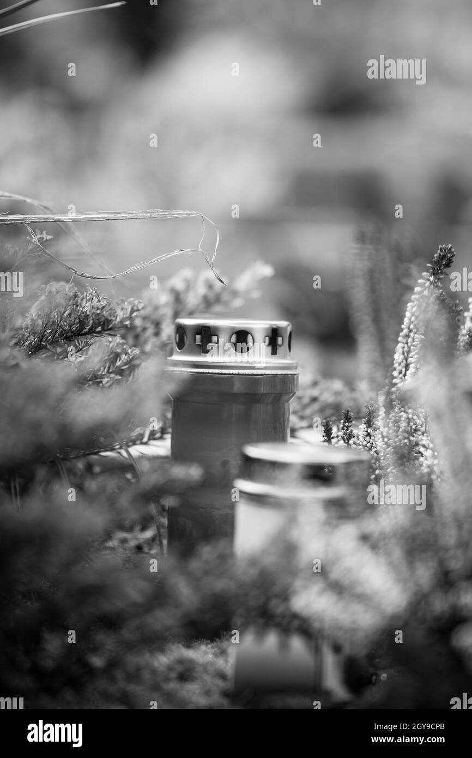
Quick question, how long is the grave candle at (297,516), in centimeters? About 12.0 centimeters.
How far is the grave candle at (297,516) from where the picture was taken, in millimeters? I'd estimate 537 millimeters.
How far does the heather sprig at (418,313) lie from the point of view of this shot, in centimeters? Approximately 57.9 centimeters.
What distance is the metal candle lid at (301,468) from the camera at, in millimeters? Approximately 554 millimeters.
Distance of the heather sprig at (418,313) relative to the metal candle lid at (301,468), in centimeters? About 10.0 centimeters.
